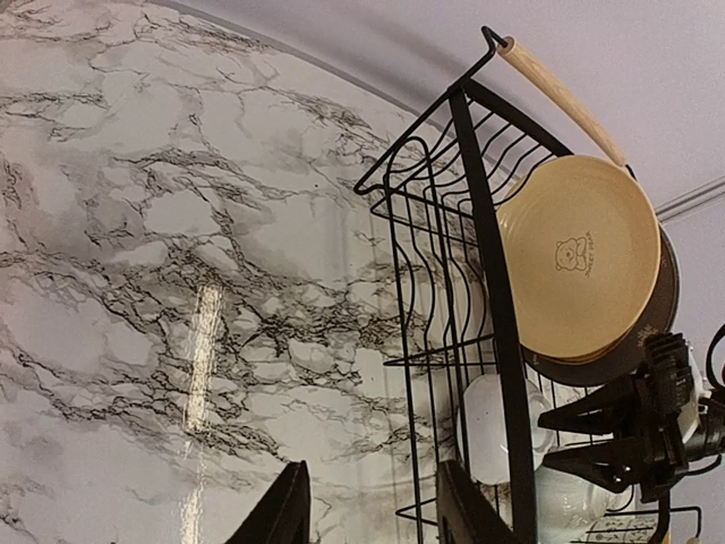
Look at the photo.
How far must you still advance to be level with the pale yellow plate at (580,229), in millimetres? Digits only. 263
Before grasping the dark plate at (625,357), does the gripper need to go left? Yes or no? no
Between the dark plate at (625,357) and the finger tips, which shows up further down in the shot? the finger tips
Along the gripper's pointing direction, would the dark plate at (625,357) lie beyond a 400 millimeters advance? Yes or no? no
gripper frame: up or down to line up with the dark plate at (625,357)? down
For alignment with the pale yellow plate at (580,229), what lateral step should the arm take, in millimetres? right: 205
